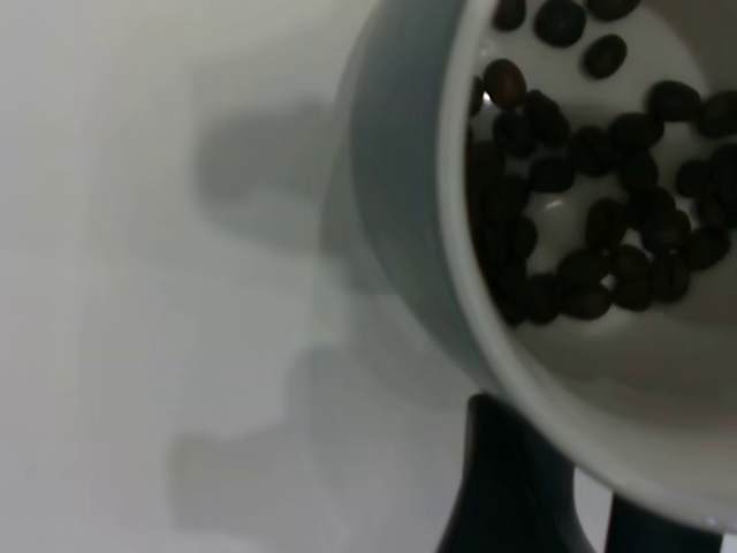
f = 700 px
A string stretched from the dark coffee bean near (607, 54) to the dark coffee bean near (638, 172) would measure 1 inch.
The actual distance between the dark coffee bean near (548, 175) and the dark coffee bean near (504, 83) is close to 1 inch.
